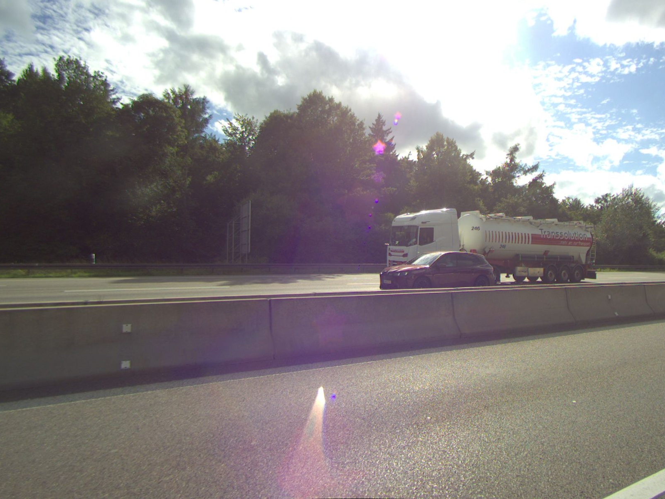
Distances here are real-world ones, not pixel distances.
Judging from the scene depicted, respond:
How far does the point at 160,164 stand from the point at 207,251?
9.45 metres

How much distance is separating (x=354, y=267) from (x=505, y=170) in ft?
139

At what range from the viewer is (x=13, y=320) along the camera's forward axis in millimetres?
4718

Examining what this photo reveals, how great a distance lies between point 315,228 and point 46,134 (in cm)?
2358

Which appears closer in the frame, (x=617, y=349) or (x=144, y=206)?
(x=617, y=349)

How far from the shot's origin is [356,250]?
39258mm

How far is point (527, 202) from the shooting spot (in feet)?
214

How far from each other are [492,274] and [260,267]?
18.5 metres

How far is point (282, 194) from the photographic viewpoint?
1530 inches

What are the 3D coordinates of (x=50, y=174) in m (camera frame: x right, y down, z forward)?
(-24.01, -6.15, 36.81)

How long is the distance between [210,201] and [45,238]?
74.2ft

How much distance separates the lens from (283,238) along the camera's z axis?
1448 inches

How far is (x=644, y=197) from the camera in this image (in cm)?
5617

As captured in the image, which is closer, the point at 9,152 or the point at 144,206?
the point at 9,152

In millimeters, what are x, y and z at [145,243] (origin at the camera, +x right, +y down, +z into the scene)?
(-17336, -546, 39423)

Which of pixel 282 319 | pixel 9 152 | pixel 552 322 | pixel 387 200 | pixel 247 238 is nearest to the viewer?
pixel 282 319

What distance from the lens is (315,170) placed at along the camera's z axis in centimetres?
4165

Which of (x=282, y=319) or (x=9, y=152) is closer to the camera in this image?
(x=282, y=319)

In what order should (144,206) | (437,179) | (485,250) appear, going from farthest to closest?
(437,179), (144,206), (485,250)

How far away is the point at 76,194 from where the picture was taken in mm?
36296

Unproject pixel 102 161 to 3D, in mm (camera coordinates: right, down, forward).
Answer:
(-22986, -8456, 42848)

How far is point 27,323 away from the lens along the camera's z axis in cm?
481

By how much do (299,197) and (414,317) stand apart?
3476 cm
